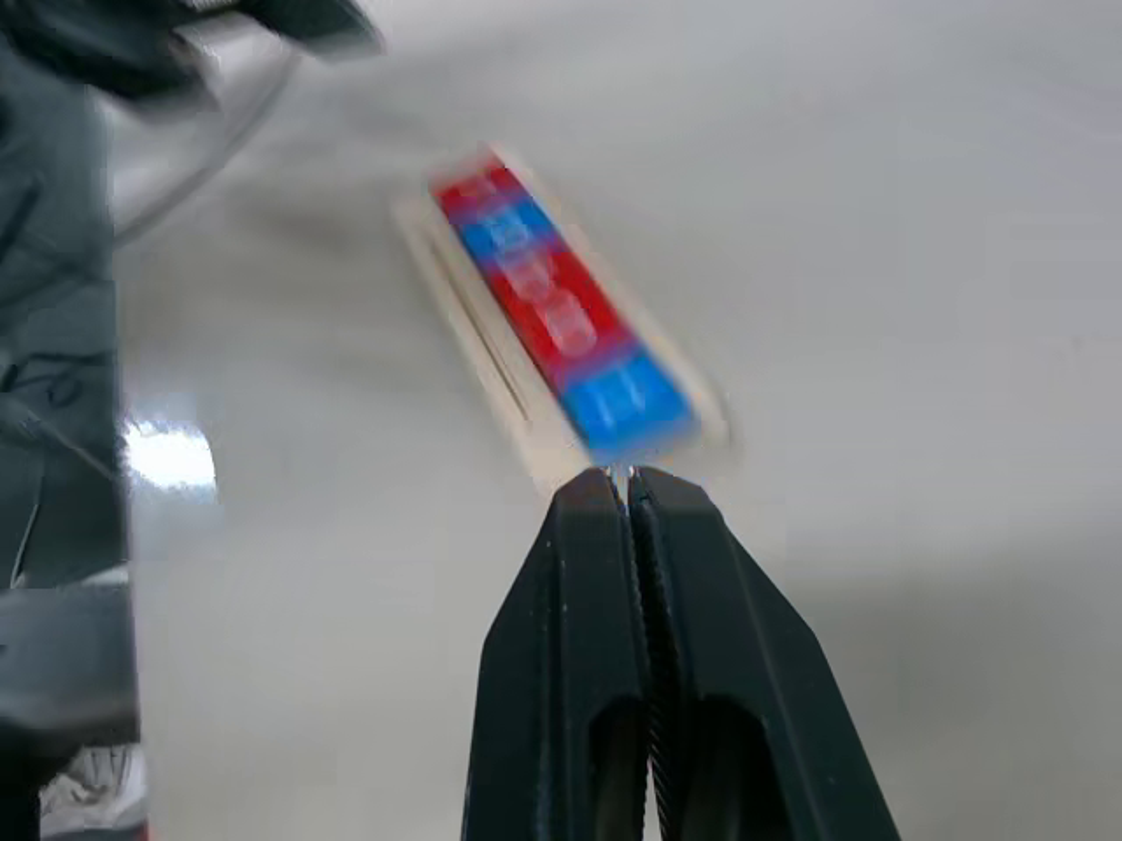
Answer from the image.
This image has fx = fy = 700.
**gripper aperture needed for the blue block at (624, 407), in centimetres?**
About 3.3 cm, judging by the image.

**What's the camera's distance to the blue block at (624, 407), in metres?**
That's 0.211 m.

